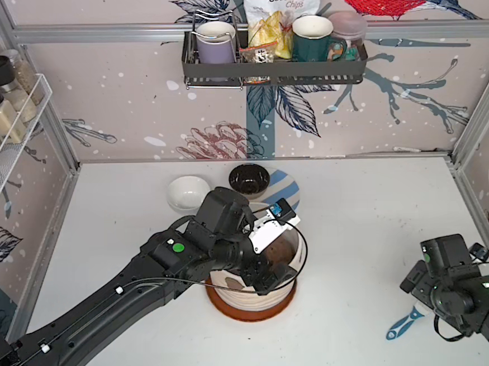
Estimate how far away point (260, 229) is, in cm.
64.9
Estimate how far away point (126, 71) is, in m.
1.075
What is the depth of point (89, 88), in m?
1.103
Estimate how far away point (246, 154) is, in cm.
126.4
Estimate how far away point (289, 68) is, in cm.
89.5
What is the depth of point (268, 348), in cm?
87.2
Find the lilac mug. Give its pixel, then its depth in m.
(217, 41), 0.814 m
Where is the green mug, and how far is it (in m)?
(311, 39), 0.811 m
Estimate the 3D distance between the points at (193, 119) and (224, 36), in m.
0.404
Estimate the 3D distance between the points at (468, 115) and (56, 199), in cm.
123.9
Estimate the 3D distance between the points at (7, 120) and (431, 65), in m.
1.010
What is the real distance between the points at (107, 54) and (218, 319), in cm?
71.2
